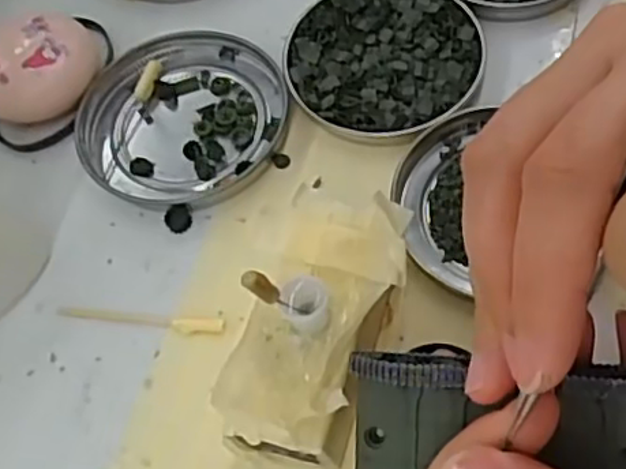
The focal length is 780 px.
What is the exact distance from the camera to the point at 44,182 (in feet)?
1.061

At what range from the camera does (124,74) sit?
337 mm

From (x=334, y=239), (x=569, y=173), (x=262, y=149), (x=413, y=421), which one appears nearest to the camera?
(x=569, y=173)

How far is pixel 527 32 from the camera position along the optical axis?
0.322 m

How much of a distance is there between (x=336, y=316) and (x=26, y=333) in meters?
0.117

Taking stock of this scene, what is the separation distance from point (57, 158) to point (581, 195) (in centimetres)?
23.5

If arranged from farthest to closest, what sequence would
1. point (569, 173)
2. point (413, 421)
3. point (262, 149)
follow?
point (262, 149)
point (413, 421)
point (569, 173)

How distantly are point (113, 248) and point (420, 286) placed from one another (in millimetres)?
115

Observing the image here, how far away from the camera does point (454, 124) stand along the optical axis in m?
0.297

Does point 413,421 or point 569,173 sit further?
point 413,421

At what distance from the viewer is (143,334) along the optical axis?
28.5 centimetres

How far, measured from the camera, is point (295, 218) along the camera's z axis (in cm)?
25.8

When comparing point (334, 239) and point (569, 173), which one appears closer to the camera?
point (569, 173)

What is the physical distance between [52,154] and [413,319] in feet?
0.518

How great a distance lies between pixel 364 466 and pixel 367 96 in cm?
15.0

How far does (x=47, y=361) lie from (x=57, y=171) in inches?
3.03

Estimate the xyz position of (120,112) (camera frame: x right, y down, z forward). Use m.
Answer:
(-0.074, -0.049, 0.330)

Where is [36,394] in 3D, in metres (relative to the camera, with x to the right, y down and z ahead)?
(-0.089, 0.053, 0.283)

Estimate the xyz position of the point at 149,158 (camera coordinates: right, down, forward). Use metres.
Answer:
(-0.061, -0.029, 0.319)

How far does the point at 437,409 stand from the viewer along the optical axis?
0.205m

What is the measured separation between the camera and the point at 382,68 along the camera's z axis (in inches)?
12.32

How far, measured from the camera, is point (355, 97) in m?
0.305

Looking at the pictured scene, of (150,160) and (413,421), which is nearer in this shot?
(413,421)
